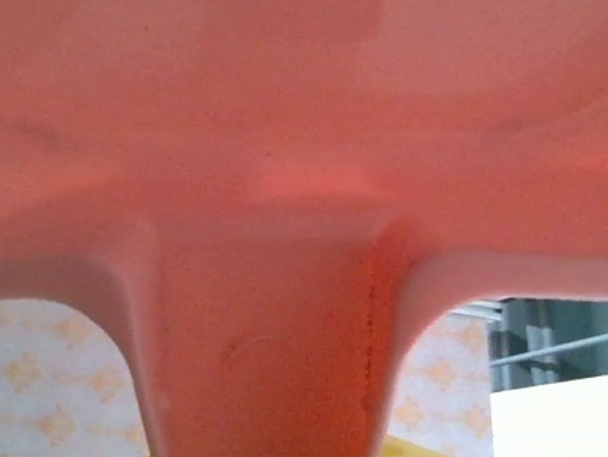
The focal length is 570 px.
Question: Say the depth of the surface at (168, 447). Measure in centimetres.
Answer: Looks like 6.1 centimetres.

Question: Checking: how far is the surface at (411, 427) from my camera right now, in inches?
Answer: Estimated at 35.6 inches.

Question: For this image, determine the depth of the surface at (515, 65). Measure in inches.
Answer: The depth is 3.1 inches.

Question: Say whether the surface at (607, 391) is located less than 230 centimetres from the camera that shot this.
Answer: yep

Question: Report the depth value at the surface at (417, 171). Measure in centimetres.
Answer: About 7.4 centimetres from the camera.

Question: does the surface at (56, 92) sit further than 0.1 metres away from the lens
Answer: nope

